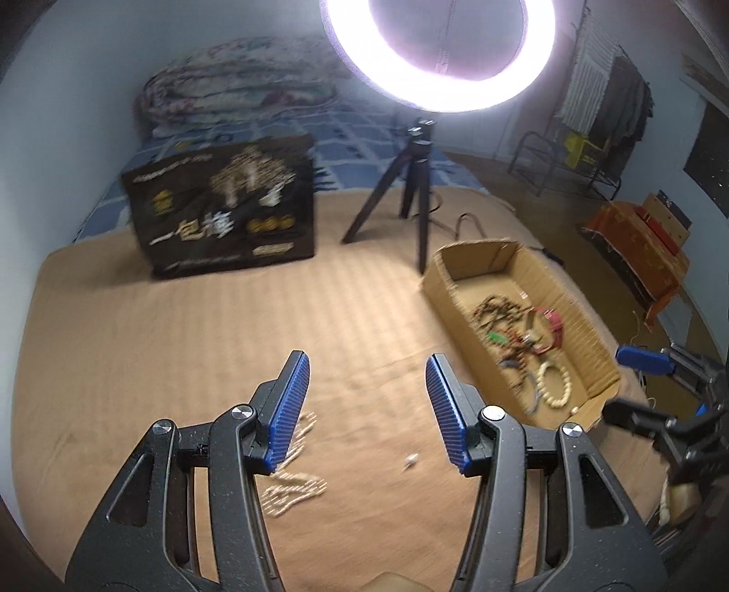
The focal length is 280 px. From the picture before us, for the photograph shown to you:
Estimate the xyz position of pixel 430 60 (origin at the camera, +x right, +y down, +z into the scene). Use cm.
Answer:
(6.8, -23.8, 21.8)

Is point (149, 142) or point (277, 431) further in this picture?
point (149, 142)

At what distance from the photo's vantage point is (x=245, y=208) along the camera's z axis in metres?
0.301

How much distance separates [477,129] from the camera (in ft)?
5.494

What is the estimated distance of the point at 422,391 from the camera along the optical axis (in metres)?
0.265

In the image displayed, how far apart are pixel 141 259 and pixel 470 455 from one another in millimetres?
447

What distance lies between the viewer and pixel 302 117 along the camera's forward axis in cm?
86.8

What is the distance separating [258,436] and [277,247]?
0.979 feet

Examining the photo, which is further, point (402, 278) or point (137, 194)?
point (402, 278)

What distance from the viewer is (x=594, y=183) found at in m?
2.215

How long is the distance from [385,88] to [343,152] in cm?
46.9

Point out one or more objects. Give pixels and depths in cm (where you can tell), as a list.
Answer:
- black tripod (407, 191): 41.2 cm
- lit ring light (439, 49)
- black printed bag (223, 210): 29.4 cm
- single loose pearl (411, 460): 21.5 cm
- tan bed cover (182, 345): 25.2 cm
- pale pearl necklace (291, 490)

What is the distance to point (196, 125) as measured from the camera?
718 mm

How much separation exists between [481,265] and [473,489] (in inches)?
11.44

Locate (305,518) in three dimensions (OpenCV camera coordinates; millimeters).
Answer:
(-49, 190, 169)

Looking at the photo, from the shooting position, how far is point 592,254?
1.197 meters

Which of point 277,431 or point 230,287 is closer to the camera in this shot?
point 277,431

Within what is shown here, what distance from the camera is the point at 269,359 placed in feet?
0.868
